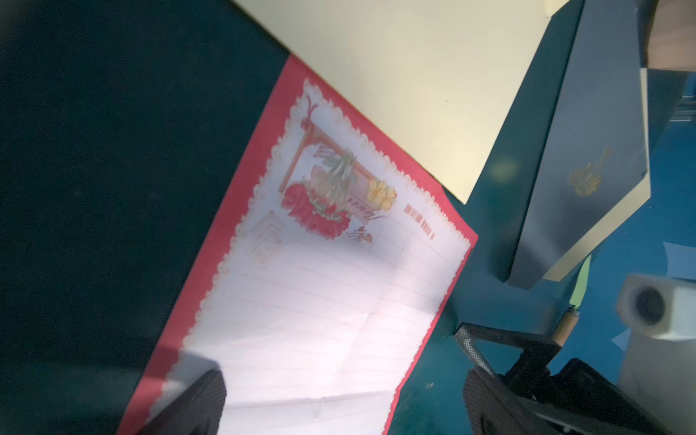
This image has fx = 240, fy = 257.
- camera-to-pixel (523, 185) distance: 0.195 meters.
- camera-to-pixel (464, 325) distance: 0.204 meters.
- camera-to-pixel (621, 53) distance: 0.157 meters.
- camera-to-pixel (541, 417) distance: 0.160 meters.
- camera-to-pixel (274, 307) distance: 0.100 meters.
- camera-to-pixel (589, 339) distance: 0.500 meters.
